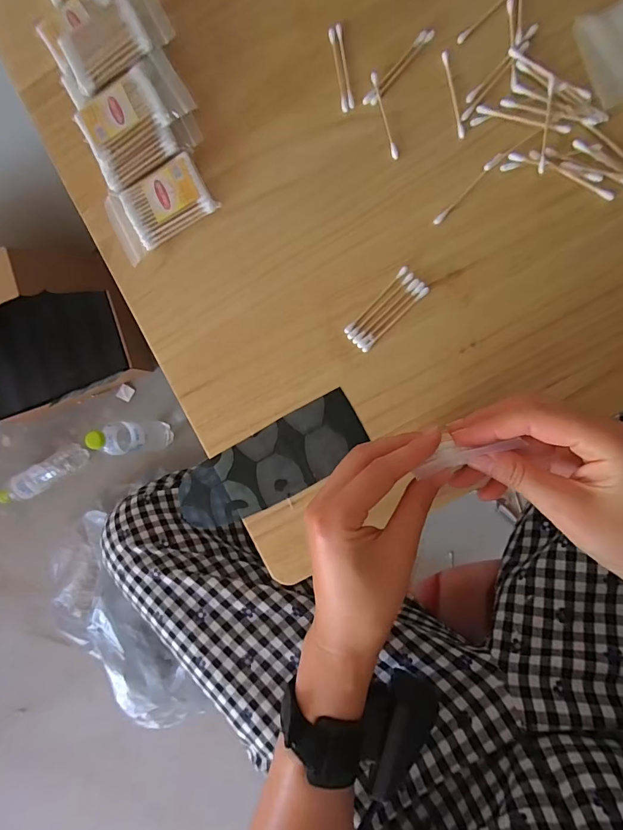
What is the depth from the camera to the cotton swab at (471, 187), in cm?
32.2
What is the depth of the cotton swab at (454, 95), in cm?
32.6
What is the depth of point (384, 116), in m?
0.329
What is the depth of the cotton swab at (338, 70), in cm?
33.9
